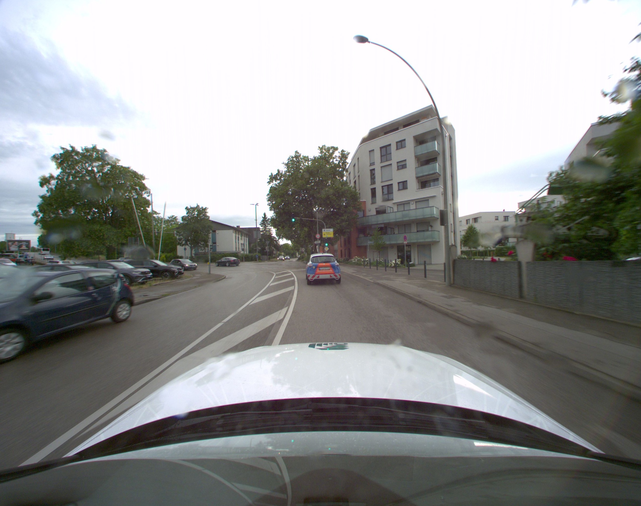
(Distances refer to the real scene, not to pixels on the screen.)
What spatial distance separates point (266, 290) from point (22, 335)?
6.82 metres

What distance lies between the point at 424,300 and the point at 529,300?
8.64 feet

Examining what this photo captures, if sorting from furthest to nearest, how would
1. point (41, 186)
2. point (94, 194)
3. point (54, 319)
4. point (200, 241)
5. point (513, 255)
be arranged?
point (200, 241) > point (94, 194) > point (41, 186) > point (513, 255) > point (54, 319)

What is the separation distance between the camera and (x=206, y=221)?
179 feet

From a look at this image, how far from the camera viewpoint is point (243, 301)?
332 inches

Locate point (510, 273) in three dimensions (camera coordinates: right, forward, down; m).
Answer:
(5.41, 7.01, 0.63)

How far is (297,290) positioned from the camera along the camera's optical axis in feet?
33.1

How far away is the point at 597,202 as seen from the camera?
5750 millimetres

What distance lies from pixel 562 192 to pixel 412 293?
468 cm

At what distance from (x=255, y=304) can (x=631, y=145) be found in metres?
8.22

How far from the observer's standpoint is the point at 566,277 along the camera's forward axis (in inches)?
214

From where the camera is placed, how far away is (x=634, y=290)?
4.31 metres

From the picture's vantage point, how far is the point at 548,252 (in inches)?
283

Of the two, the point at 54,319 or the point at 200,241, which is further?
the point at 200,241

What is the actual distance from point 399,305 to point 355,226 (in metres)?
30.3

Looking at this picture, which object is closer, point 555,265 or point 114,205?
point 555,265

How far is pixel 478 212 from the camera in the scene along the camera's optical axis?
6343 cm

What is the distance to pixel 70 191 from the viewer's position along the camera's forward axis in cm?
2634

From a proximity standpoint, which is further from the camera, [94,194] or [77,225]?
[94,194]

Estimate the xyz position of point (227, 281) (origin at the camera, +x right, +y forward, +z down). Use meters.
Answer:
(-6.85, 16.89, 2.05)

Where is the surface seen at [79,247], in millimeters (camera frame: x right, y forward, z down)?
(-26691, 26045, -457)

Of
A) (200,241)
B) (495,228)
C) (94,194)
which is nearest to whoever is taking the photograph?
(495,228)

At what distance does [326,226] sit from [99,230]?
25.8 meters
